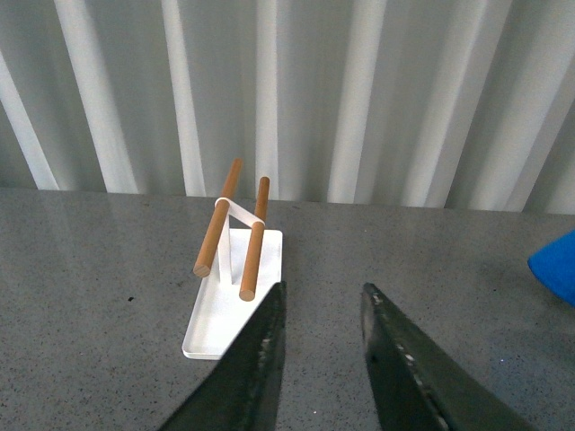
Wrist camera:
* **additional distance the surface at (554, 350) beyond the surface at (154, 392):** 3 inches
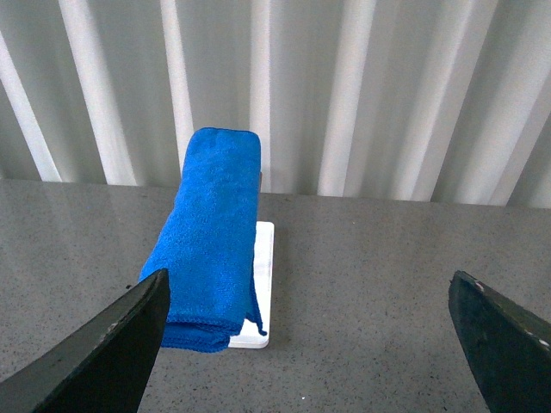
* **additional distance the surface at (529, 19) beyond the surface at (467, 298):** 17 inches
